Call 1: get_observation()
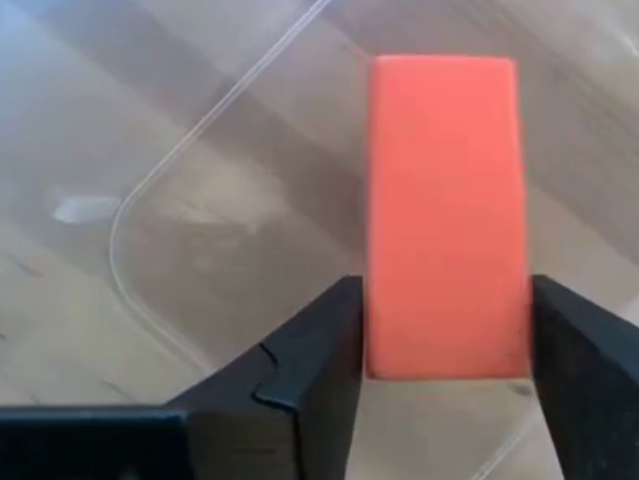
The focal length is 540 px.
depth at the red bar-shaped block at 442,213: 10.2 centimetres
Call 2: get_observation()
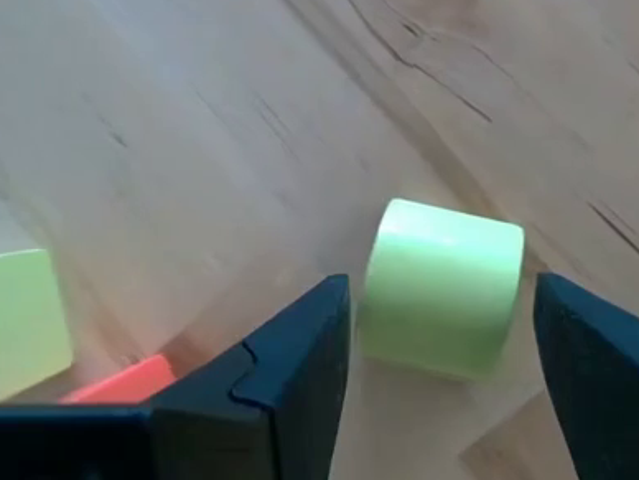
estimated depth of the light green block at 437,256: 10.5 centimetres
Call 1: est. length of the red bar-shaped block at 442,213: 6.3 centimetres
